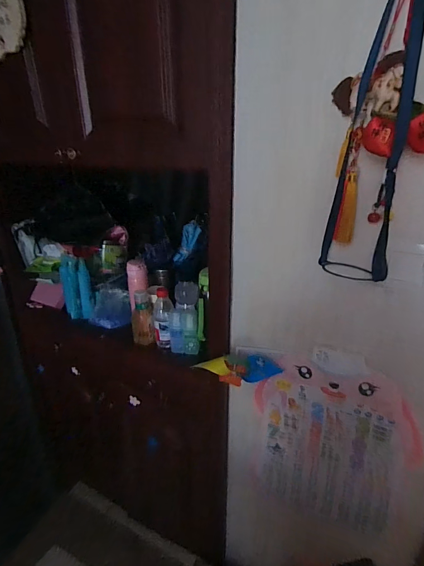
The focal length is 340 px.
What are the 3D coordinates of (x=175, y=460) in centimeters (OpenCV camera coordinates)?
(-13.4, 64.9, 124.4)

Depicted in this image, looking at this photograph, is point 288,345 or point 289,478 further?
point 289,478

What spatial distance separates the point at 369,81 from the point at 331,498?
936 millimetres

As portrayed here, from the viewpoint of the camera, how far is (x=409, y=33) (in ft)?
1.550

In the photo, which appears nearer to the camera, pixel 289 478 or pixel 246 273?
pixel 246 273

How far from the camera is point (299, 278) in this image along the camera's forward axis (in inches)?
28.48

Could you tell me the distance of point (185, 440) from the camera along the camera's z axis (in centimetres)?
124.0

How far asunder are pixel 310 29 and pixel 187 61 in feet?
0.735

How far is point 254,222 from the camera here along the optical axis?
71.8 centimetres

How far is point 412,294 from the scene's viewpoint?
0.617 m

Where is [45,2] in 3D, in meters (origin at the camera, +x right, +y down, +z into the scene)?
(-0.382, -0.643, 0.780)

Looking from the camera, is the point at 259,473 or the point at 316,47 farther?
the point at 259,473

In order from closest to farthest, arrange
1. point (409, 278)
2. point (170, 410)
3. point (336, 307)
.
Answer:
point (409, 278) → point (336, 307) → point (170, 410)

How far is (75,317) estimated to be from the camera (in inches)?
47.24

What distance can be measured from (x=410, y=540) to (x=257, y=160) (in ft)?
3.114

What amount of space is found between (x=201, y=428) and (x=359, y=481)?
0.579m

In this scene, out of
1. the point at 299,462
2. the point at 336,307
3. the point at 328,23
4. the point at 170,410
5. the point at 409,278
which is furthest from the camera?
the point at 170,410

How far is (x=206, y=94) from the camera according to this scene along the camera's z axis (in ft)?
2.116

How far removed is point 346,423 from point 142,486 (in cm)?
85.9

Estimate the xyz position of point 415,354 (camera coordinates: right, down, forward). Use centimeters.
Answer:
(38.7, 13.6, 64.6)

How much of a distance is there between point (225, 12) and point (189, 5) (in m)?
0.071

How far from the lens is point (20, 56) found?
0.838 m

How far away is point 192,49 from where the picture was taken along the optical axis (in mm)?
627
